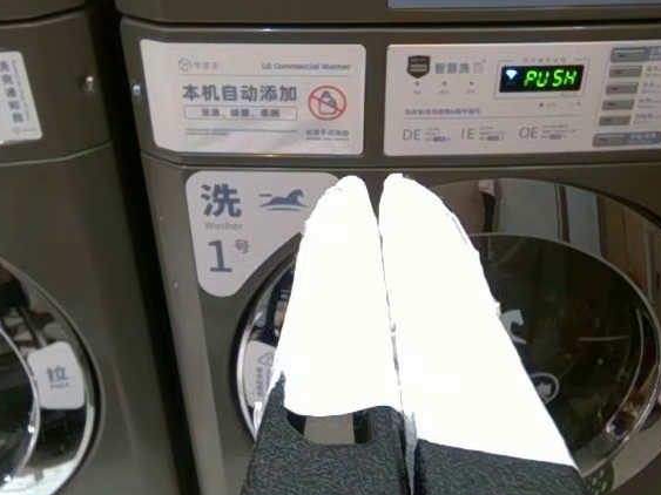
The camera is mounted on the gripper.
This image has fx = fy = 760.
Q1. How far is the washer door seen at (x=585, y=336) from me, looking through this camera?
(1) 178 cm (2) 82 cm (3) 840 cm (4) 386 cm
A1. 2

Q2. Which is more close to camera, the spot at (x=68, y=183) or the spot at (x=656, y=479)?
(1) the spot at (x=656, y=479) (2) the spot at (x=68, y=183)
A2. 2

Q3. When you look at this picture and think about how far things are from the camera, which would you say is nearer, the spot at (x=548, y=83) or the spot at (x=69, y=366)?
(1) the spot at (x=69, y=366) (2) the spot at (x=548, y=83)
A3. 2

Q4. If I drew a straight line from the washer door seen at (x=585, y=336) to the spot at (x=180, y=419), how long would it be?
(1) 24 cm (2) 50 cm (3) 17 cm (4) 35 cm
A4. 2

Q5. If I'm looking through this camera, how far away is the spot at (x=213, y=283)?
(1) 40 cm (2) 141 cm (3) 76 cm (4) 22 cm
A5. 3

